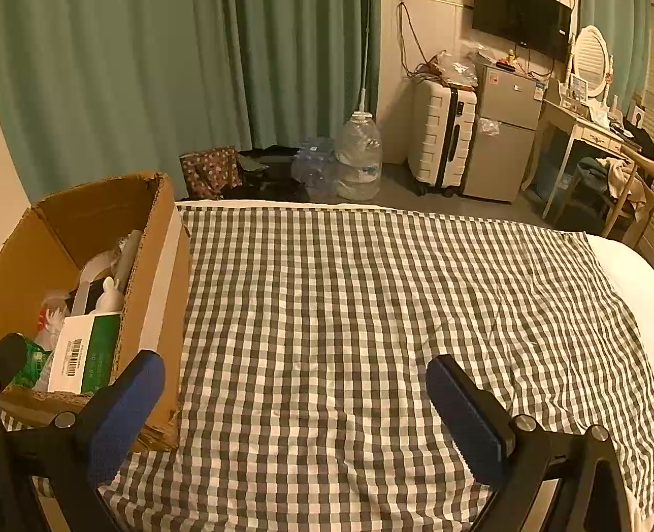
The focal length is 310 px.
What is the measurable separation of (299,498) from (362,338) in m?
0.179

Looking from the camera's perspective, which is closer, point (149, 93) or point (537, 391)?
point (537, 391)

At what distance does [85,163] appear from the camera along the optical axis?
65.0 cm

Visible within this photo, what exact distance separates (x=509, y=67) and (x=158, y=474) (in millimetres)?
1903

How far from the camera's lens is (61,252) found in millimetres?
322

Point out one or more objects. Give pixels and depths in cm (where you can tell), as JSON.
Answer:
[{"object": "wall-mounted television", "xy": [521, 14]}, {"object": "checked cloth", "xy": [348, 304], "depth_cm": 36.6}, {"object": "dressing table", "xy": [587, 133]}, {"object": "small fridge", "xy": [503, 130], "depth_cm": 133.5}, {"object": "suitcase", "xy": [443, 136], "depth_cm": 141.7}, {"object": "bed", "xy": [652, 308]}]

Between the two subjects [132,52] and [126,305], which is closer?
[126,305]

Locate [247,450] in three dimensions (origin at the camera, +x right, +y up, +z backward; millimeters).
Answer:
(-68, -166, -239)

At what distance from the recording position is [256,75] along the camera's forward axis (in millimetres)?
1621

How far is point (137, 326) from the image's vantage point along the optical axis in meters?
0.195

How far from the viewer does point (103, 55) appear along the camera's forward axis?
0.585 meters

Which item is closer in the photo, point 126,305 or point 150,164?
point 126,305

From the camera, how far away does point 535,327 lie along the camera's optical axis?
33.4cm

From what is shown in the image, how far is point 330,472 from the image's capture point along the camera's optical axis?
0.230m

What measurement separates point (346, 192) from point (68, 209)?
1.359m

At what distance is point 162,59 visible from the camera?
917 mm

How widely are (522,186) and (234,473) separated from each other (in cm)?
222.4

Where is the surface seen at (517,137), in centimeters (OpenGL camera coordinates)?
(104.1, 67.5, -135.3)
